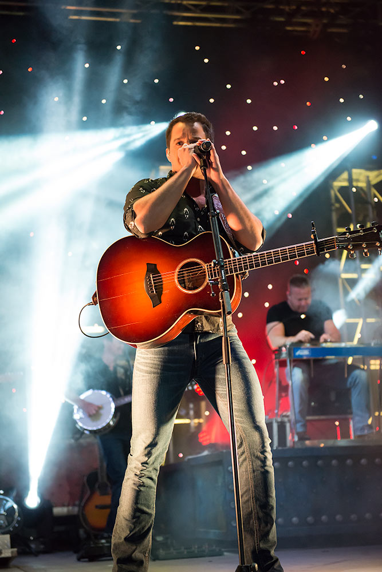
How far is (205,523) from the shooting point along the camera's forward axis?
14.6 ft

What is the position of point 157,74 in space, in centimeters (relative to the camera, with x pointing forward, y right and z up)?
(678, -37, 231)

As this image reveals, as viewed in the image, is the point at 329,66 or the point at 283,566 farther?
the point at 329,66

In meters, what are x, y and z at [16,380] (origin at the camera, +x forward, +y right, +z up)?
(5.42, -1.52, -0.82)

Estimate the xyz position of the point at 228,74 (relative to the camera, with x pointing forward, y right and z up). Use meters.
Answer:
(7.10, 0.43, 2.43)

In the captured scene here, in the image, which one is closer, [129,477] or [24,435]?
[129,477]

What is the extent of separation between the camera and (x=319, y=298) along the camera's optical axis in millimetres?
7625

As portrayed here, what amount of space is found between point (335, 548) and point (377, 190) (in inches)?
213

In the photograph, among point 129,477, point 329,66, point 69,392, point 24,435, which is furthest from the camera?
point 329,66

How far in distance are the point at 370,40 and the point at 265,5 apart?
4.50 feet

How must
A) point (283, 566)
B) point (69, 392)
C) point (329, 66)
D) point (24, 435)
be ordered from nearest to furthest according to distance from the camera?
point (283, 566) → point (69, 392) → point (24, 435) → point (329, 66)

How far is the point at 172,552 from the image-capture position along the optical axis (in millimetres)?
4121

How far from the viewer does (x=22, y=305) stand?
6312 mm

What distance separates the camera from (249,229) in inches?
94.5

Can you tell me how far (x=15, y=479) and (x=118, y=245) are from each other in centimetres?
443

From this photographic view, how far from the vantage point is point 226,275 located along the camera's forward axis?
7.62 ft

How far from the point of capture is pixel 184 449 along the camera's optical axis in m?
6.16

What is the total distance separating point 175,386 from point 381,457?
2.39 metres

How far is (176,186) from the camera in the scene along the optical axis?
2.27 metres

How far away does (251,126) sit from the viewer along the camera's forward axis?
7.25 meters

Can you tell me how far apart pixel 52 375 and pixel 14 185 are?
81.7 inches

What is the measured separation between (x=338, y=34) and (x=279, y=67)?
0.79m

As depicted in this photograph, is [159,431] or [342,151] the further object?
[342,151]
